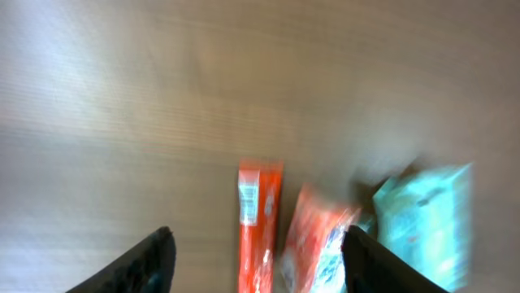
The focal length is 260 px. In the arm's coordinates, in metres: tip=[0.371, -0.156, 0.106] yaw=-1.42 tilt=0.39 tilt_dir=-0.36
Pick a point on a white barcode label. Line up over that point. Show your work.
White barcode label: at (248, 190)
Spot straight below the gripper: (230, 172)
Offset right in the image ≈ 0.013 m
Offset up in the image ≈ -0.013 m
Image right, in the arm's axes = (cos(yaw), sin(yaw)) = (cos(-1.42), sin(-1.42)) = (0.150, -0.989)
Image up, in the arm's axes = (-sin(yaw), cos(yaw)) = (0.989, 0.150)
Move = offset right * image right + offset up * image up = 0.013 * (0.150, -0.989) + (-0.013) * (0.989, 0.150) = (-0.011, -0.015) m
Goal = tip + move = (0.371, -0.156) + (-0.011, -0.015) = (0.360, -0.171) m
Length of the move = sqrt((-0.011)^2 + (-0.015)^2) = 0.019 m
Lined up before moving (within 0.02 m)? 0.019 < 0.02, so yes
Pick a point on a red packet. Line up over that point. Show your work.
Red packet: at (258, 174)
Spot straight below the gripper: (230, 172)
Offset right in the image ≈ 0.022 m
Offset up in the image ≈ -0.001 m
Image right, in the arm's axes = (cos(yaw), sin(yaw)) = (cos(-1.42), sin(-1.42)) = (0.150, -0.989)
Image up, in the arm's axes = (-sin(yaw), cos(yaw)) = (0.989, 0.150)
Move = offset right * image right + offset up * image up = 0.022 * (0.150, -0.989) + (-0.001) * (0.989, 0.150) = (0.002, -0.022) m
Goal = tip + move = (0.371, -0.156) + (0.002, -0.022) = (0.373, -0.178) m
Length of the move = sqrt(0.002^2 + (-0.022)^2) = 0.022 m
Lined up before moving (within 0.02 m)? 0.022 >= 0.02, so no
